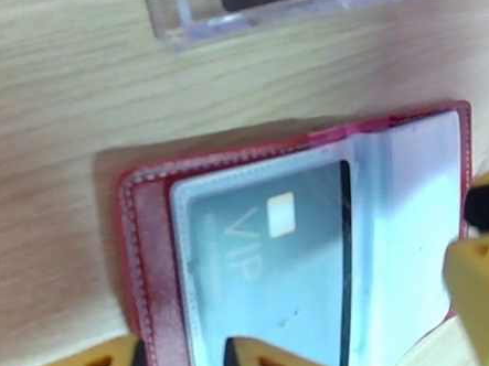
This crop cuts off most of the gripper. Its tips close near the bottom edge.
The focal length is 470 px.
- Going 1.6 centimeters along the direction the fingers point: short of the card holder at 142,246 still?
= yes
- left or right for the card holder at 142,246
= left
